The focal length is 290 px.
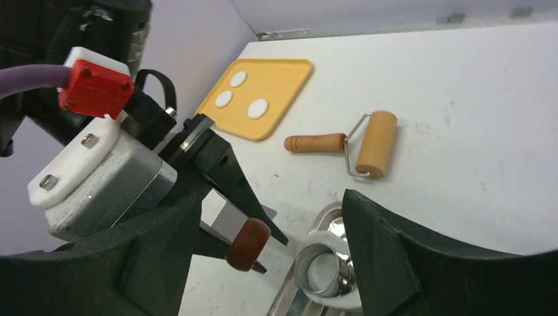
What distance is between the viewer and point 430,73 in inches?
17.93

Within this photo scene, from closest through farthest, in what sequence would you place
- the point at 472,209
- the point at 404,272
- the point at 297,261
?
the point at 404,272, the point at 472,209, the point at 297,261

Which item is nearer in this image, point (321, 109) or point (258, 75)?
point (321, 109)

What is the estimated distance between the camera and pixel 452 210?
1.096 feet

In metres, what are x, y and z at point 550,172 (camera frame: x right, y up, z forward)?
(0.294, -0.016, 0.303)

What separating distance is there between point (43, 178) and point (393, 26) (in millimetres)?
636

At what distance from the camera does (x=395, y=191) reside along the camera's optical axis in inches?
15.08

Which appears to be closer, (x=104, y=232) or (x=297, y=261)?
(x=104, y=232)

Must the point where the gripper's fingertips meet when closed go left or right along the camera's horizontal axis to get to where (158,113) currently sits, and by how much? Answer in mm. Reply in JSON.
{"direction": "left", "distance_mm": 42}

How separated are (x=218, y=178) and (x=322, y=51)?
55.6cm

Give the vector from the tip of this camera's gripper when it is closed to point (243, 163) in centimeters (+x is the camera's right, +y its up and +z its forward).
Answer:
(-6.4, 0.6, 43.6)

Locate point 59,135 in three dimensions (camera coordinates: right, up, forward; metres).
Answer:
(-0.147, 0.015, 0.191)

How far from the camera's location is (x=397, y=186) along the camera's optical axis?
38.6cm

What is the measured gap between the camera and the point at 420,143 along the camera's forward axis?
402 millimetres

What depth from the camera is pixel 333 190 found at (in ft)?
1.430

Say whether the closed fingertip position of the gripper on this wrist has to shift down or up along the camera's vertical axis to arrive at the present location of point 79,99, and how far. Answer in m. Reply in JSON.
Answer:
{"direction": "up", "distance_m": 0.038}

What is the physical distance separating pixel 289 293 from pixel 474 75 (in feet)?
1.339

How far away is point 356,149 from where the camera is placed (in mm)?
454

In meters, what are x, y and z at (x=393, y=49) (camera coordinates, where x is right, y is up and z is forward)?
(0.218, 0.201, 0.528)

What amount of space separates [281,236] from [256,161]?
340mm

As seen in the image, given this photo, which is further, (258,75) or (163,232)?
(258,75)

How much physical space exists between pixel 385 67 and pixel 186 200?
0.493 metres

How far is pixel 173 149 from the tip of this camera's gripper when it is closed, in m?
0.063

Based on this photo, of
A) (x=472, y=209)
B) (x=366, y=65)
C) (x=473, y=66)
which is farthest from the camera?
(x=366, y=65)

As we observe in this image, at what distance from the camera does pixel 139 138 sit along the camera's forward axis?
10.6 centimetres

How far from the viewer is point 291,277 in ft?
1.292

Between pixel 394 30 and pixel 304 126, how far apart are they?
0.877ft
